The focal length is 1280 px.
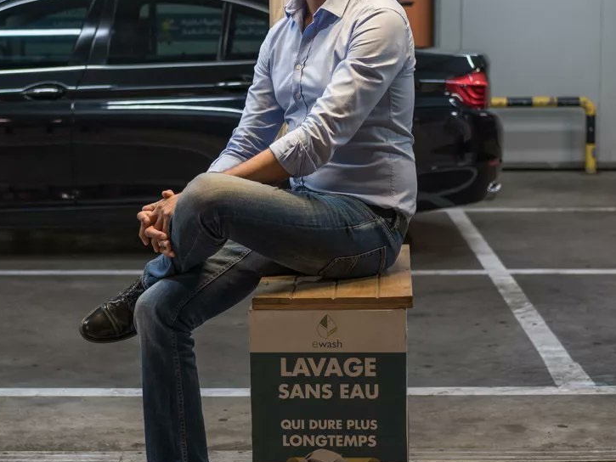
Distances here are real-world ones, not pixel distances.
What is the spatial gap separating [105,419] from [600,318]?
265 centimetres

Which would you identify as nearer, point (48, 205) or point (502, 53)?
point (48, 205)

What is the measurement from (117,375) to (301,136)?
93.5 inches

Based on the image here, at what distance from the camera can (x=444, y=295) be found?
6.72m

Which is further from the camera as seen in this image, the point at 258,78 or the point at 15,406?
the point at 15,406

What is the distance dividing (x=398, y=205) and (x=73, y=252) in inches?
193

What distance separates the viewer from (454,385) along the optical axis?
5.05 m

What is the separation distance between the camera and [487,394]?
16.2ft

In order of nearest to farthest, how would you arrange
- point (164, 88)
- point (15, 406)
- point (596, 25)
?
point (15, 406) → point (164, 88) → point (596, 25)

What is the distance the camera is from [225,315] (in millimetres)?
6225

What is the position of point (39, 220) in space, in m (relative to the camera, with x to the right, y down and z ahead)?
(-1.56, -0.06, 7.44)

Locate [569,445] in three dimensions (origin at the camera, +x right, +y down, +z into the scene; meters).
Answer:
(0.88, 0.72, 4.35)

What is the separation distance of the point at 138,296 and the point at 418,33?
9123 millimetres

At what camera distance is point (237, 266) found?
342 cm

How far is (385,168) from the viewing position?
3.40 m

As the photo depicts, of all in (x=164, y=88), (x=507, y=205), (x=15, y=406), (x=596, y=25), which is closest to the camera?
(x=15, y=406)

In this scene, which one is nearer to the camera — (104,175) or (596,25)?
(104,175)

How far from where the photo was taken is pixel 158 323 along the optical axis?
10.9 feet

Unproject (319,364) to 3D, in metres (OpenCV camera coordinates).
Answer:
(0.03, 0.34, 3.24)

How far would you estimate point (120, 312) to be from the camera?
11.1ft

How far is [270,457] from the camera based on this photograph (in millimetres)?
3293

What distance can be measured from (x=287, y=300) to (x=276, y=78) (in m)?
0.69

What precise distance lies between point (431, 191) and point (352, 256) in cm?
413
